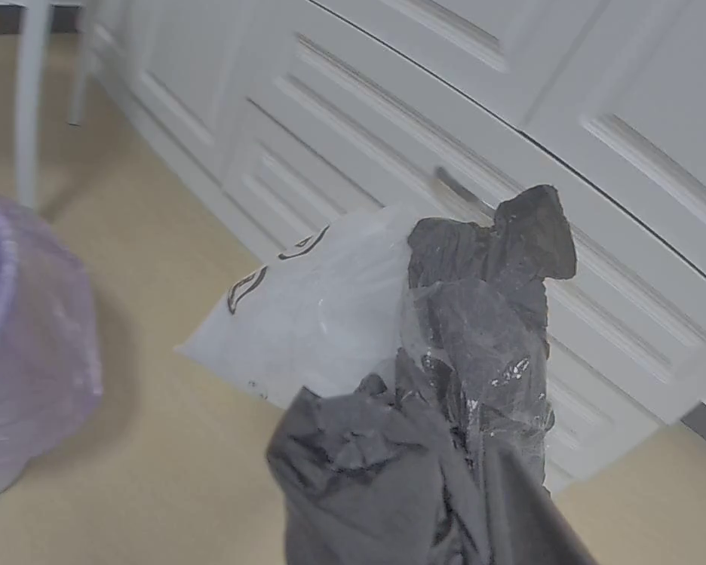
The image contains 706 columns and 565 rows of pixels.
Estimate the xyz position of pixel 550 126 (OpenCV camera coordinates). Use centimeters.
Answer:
(21.2, -17.2, 36.9)

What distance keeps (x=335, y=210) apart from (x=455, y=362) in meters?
0.517

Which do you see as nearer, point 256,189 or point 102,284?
point 102,284

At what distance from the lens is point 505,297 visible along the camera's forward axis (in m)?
0.094

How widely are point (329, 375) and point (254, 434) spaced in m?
0.461

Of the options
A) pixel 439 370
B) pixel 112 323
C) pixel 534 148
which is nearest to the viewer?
pixel 439 370

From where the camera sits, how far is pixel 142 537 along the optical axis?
374 millimetres

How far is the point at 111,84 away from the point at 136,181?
0.373 m

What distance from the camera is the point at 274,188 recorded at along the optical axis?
64.4cm

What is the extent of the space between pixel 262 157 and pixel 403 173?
0.266 metres

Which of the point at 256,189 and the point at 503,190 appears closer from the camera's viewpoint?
the point at 503,190

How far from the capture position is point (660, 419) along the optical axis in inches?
15.97

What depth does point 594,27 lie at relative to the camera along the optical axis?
0.990 ft

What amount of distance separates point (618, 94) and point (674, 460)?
39.35 inches

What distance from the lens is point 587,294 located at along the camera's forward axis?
0.407 meters

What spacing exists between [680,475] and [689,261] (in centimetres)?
81.2

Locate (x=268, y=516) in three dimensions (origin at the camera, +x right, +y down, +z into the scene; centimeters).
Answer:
(-11.1, 27.6, 44.4)

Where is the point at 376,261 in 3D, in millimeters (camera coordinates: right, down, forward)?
(7, -6, 115)

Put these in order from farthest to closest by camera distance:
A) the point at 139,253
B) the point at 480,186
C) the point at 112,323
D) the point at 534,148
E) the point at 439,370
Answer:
the point at 139,253
the point at 112,323
the point at 480,186
the point at 534,148
the point at 439,370

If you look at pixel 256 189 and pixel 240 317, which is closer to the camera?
pixel 240 317

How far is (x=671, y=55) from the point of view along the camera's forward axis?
0.874ft

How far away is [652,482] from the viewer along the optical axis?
686 mm

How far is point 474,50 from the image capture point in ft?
1.267
